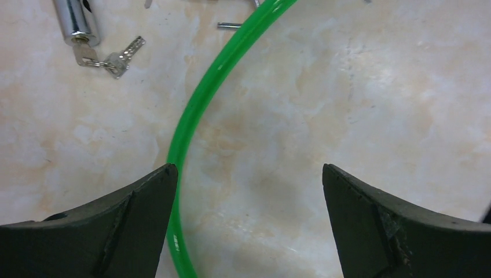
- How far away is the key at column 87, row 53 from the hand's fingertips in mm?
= 163
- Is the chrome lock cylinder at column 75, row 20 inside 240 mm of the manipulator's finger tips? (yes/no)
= Yes
